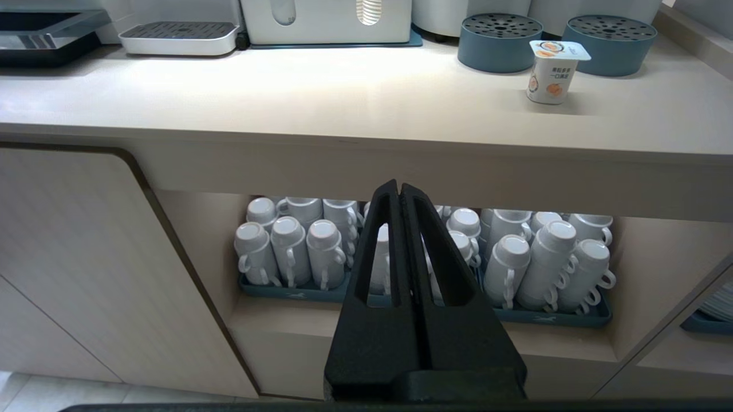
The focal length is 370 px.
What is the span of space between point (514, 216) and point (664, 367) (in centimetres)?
41.4

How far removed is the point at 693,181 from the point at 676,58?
0.288 meters

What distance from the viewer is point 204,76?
0.556 meters

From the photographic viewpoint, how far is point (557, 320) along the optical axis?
0.772m

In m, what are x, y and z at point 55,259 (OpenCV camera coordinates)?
(-0.548, 0.087, 0.652)

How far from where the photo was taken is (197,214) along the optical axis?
2.138ft

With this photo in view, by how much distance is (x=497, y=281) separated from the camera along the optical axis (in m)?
0.759

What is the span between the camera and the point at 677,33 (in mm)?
625

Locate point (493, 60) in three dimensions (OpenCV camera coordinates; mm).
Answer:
(183, -217, 540)

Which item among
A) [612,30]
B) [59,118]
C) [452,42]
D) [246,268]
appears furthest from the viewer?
[246,268]

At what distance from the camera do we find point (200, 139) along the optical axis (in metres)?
0.446

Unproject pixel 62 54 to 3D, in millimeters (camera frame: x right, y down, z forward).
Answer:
(-481, -245, 586)

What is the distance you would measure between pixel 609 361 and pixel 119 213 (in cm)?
91.0

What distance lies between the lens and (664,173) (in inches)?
16.30

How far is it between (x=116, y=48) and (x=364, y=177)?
0.535 meters

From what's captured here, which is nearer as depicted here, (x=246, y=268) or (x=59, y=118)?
(x=59, y=118)

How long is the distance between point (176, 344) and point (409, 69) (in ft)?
2.505

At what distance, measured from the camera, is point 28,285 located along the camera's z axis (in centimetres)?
73.1

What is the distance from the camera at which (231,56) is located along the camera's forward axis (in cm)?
61.4

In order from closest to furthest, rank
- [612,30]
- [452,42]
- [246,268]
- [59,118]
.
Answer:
[59,118]
[612,30]
[452,42]
[246,268]

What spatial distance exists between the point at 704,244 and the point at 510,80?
14.55 inches

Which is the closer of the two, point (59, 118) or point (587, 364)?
point (59, 118)

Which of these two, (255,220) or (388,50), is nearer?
(388,50)
